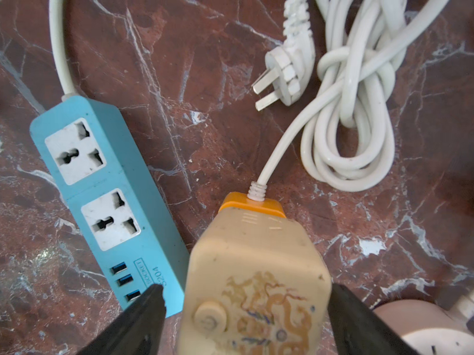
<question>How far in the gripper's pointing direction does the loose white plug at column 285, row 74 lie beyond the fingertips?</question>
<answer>7.5 cm</answer>
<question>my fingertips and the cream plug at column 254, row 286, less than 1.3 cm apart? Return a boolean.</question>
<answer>False</answer>
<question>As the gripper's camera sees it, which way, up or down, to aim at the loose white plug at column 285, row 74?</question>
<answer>Up</answer>
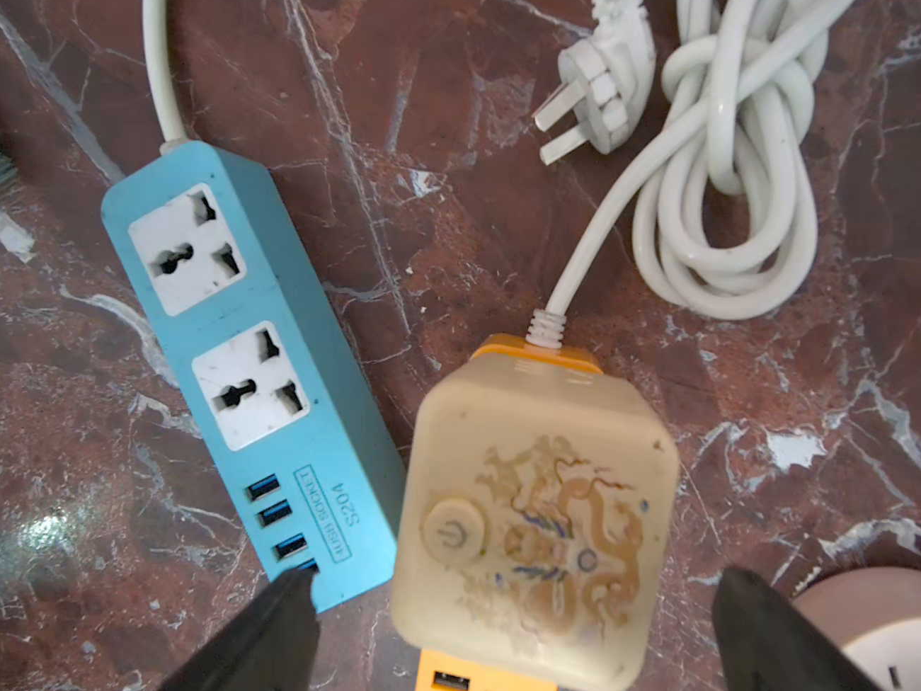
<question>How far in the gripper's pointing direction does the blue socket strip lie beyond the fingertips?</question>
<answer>8.0 cm</answer>
